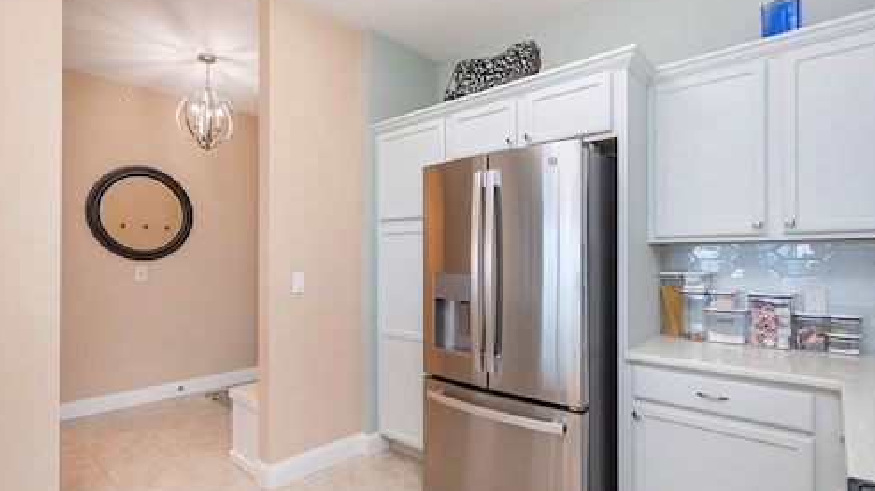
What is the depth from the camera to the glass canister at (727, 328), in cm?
208.8
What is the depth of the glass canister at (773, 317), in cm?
200.2
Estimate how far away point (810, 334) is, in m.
1.94
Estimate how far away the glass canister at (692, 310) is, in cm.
218.6
